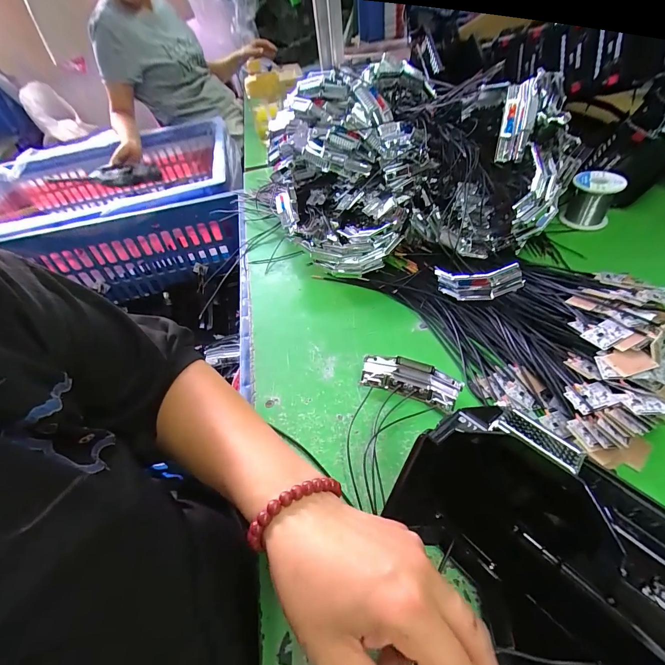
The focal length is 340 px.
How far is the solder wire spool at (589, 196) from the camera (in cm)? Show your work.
Edge pixels: (603, 171), (582, 230)
Actual size ~ 9.4 cm
Apparent size = sqrt((603 - 582)**2 + (230 - 171)**2) = 63 px
Distance = focal length * actual size / apparent size = 340 * 9.4 / 63 = 50.7 cm
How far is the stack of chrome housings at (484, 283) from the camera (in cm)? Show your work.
Edge pixels: (438, 286), (523, 279)
Actual size ~ 10.0 cm
Apparent size = sqrt((523 - 438)**2 + (286 - 279)**2) = 85 px
Distance = focal length * actual size / apparent size = 340 * 10.0 / 85 = 40.0 cm
